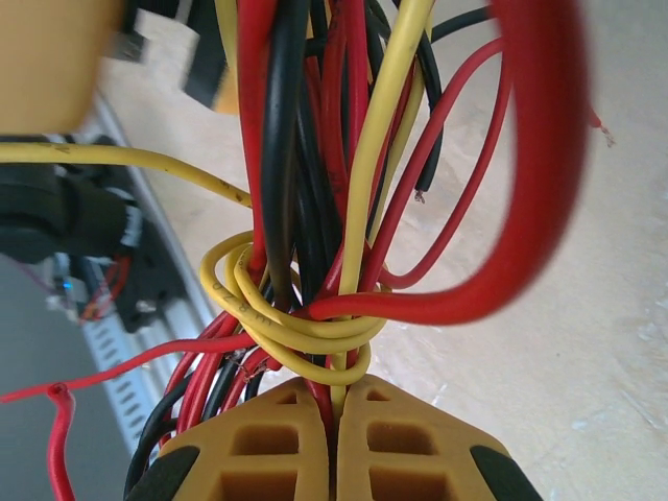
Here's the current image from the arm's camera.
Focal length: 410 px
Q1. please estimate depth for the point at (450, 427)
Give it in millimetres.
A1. 69mm.

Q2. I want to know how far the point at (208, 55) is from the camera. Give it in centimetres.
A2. 13.6cm.

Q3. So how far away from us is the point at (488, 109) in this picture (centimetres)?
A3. 28.2cm.

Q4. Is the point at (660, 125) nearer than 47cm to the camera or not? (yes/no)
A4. Yes.

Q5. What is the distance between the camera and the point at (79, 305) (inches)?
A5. 15.1in.

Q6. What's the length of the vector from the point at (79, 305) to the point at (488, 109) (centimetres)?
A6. 39.0cm.

